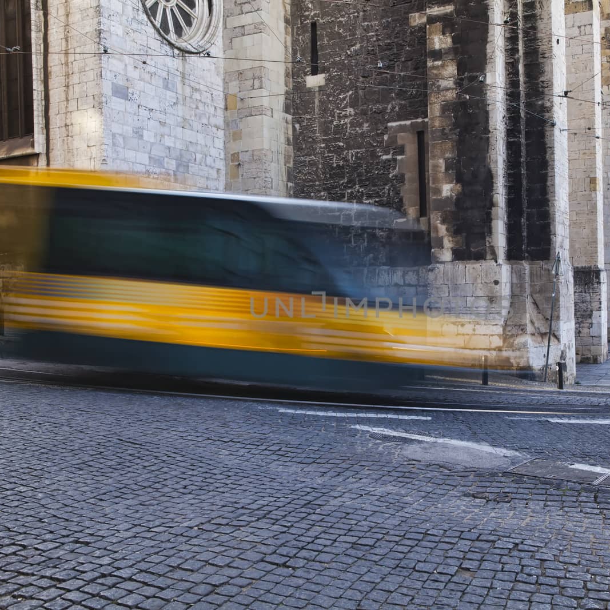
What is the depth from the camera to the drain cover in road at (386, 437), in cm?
639.5
